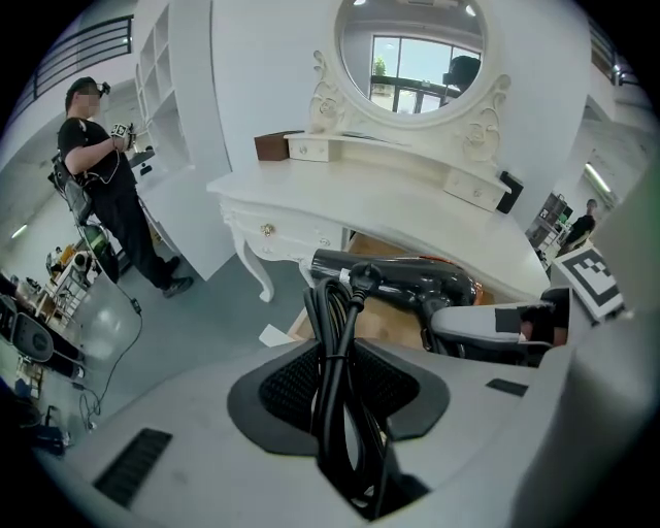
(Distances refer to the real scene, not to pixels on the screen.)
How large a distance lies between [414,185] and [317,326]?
1.450 feet

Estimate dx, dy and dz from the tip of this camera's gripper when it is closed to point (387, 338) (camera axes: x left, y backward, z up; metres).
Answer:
(-0.085, -0.134, -0.075)

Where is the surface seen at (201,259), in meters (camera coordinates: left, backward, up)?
(0.931, -0.914, 0.032)

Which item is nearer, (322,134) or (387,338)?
(387,338)

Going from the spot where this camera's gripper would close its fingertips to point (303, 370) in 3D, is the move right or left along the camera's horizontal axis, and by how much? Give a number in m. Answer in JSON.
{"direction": "left", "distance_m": 0.026}

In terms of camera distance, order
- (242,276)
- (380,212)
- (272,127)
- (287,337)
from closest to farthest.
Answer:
(287,337) < (380,212) < (272,127) < (242,276)

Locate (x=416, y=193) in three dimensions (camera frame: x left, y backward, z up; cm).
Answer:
(-20.6, -34.0, 17.5)

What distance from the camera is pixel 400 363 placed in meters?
0.070

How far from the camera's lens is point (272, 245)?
0.432 m

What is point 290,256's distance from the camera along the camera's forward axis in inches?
17.17

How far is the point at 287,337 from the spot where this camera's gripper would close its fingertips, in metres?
0.082

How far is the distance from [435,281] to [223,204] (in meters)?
0.560

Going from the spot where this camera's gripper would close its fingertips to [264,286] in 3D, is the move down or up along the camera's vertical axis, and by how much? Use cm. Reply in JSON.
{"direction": "down", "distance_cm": 6.7}

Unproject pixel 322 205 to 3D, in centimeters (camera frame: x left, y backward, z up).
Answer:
(2.0, -28.5, 11.1)

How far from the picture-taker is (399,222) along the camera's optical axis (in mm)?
254

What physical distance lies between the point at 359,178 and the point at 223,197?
0.381 meters

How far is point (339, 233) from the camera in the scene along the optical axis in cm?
31.0

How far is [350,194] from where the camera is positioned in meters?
0.317

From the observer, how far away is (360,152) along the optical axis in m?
0.490

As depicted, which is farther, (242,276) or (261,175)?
(242,276)

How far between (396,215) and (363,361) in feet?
0.837

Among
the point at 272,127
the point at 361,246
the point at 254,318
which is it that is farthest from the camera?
the point at 254,318

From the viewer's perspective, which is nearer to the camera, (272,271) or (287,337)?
(287,337)

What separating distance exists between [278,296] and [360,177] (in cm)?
80.1

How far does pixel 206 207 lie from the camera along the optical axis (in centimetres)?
82.4

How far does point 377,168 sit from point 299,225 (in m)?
0.334

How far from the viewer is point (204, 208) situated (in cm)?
81.4
